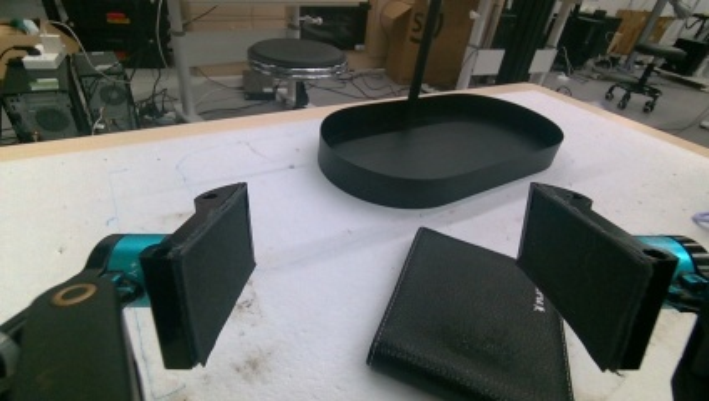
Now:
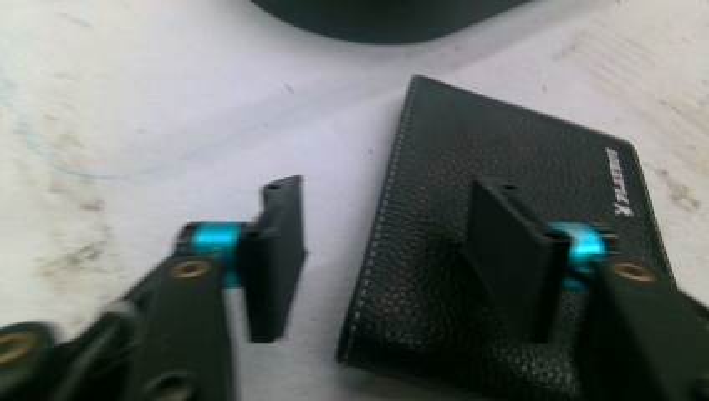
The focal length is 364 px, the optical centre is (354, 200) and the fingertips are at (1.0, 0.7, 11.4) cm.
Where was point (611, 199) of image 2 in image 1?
[532, 302]
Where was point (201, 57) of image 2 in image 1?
[301, 211]
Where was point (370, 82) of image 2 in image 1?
[395, 230]
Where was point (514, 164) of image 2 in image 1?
[475, 281]
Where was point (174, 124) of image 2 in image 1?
[287, 245]
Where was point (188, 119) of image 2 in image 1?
[294, 243]
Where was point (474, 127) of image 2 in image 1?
[453, 259]
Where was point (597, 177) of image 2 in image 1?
[527, 292]
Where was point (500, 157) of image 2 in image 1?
[467, 276]
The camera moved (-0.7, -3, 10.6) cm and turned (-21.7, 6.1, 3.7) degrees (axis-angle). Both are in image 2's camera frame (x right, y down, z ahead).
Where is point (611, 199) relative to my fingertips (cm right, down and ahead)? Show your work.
Same point in image 1: (532, 302)
Lens distortion: small
Corrected for the turn = (532, 302) rotated by (21.7, -6.1, -3.7) degrees = (483, 150)
Shift in x = 483 - 611 = -128 px
Pixels from centre = 483 - 354 = 129 px
Depth = (focal length * move right - pixels from centre * move ahead) / shift = (364 * (-0.7) - 129 * 10.6) / (-128) = (-254.8 - 1367.4) / (-128) = -1622.2 / (-128) = 12.7 cm
Right of the camera = (x - centre x) * depth / focal length = (611 - 354) * 12.7 / 364 = 9.0 cm
Down from the camera = (y - centre y) * depth / focal length = (199 - 200) * 12.7 / 364 = 0.0 cm
From the fingertips = (right, down, depth) - fingertips = (9.0, 0.0, 12.7) - (1.0, 0.7, 11.4) = (8.0, -0.7, 1.3) cm
Would closing now pinch that exact spot? no
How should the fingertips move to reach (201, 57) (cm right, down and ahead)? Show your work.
Same point in image 1: (301, 211)
Lens distortion: small
Corrected for the turn = (301, 211) rotated by (21.7, -6.1, -3.7) degrees = (252, 72)
Shift in x = 252 - 201 = 51 px
Pixels from centre = 252 - 354 = -102 px
Depth = (focal length * move right - pixels from centre * move ahead) / shift = (364 * (-0.7) - (-102) * 10.6) / 51 = (-254.8 - (-1081.2)) / 51 = 826.4 / 51 = 16.2 cm
Right of the camera = (x - centre x) * depth / focal length = (201 - 354) * 16.2 / 364 = -6.8 cm
Down from the camera = (y - centre y) * depth / focal length = (57 - 200) * 16.2 / 364 = -6.4 cm
From the fingertips = (right, down, depth) - fingertips = (-6.8, -6.4, 16.2) - (1.0, 0.7, 11.4) = (-7.8, -7.1, 4.8) cm
Would closing now pinch that exact spot? no
